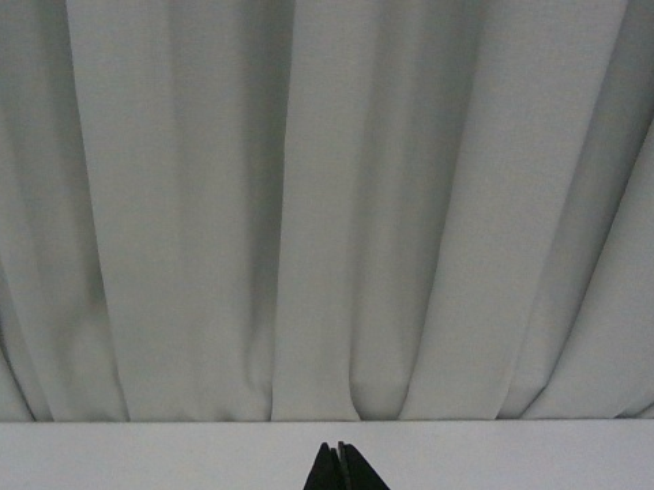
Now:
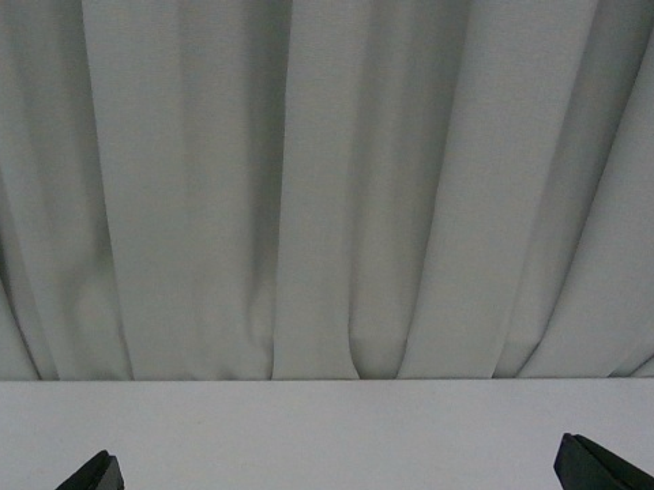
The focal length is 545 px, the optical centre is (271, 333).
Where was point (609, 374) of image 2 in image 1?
[616, 416]
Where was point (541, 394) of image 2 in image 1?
[546, 436]
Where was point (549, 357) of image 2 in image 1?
[556, 398]
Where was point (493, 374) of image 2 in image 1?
[498, 416]
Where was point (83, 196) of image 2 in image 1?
[75, 242]
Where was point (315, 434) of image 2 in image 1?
hidden
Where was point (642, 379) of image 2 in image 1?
[650, 420]
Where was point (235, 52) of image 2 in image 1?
[232, 101]
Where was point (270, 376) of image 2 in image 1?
[269, 418]
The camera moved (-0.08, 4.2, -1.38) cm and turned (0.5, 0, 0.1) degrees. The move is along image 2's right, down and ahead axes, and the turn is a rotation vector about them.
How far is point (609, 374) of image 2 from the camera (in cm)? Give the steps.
In image 1: (616, 416)
Lens distortion: small
With the camera's turn undone = (616, 416) rotated by (-0.5, 0, -0.1) degrees = (617, 420)
Shift in y = 420 - 374 = 46 px
Pixels from centre = 420 - 333 = 87 px
Depth = (focal length · move down - pixels from centre · move ahead) / shift = (545 · 4.2 - 87 · (-1.38)) / 46 = (2289 - (-120.06)) / 46 = 2409.06 / 46 = 52.4 cm
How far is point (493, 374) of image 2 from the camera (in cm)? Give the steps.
In image 1: (498, 416)
Lens distortion: small
With the camera's turn undone = (498, 416) rotated by (-0.5, 0, -0.1) degrees = (498, 420)
Shift in y = 420 - 374 = 46 px
Pixels from centre = 420 - 333 = 87 px
Depth = (focal length · move down - pixels from centre · move ahead) / shift = (545 · 4.2 - 87 · (-1.38)) / 46 = (2289 - (-120.06)) / 46 = 2409.06 / 46 = 52.4 cm
